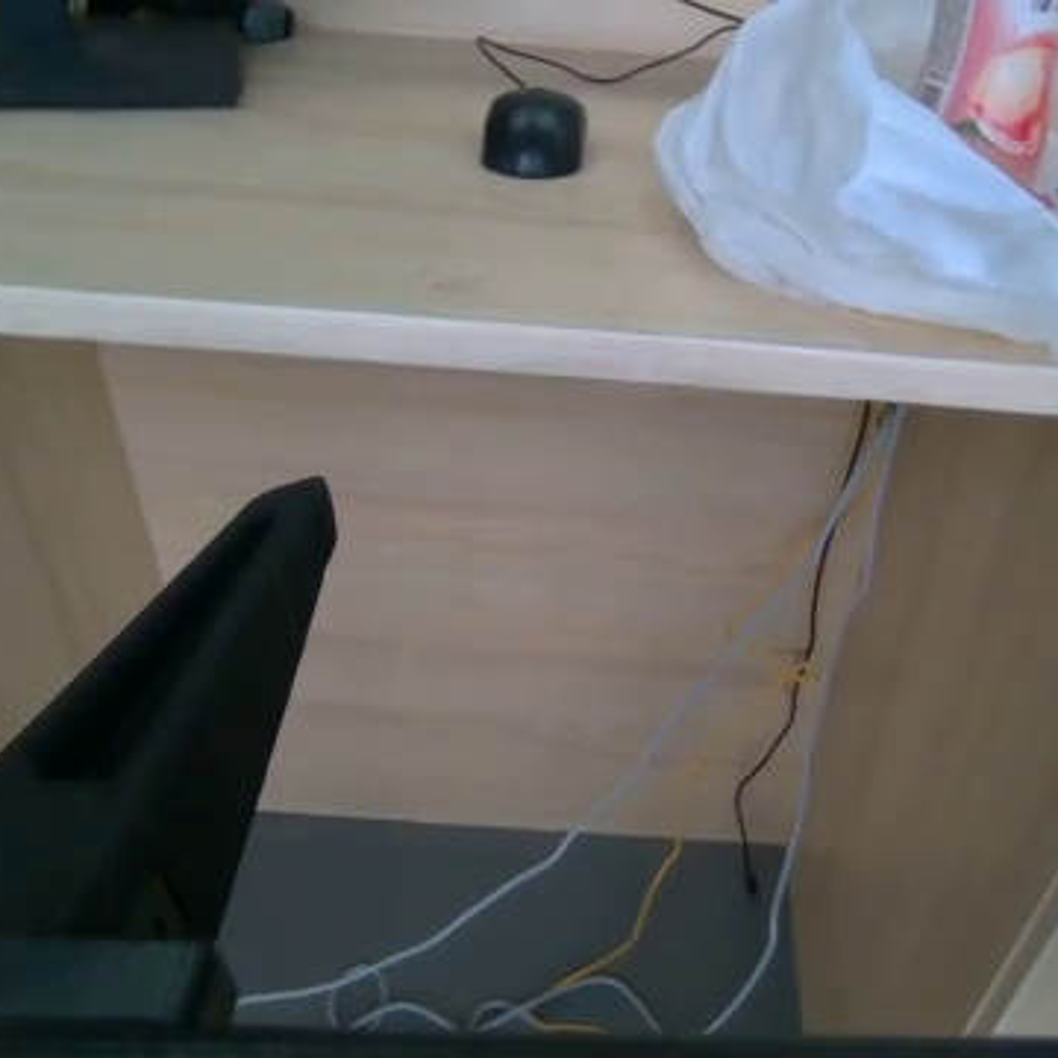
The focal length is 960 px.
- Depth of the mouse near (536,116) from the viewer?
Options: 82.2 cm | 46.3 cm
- 46.3 cm
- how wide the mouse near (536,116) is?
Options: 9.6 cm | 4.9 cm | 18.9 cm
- 4.9 cm
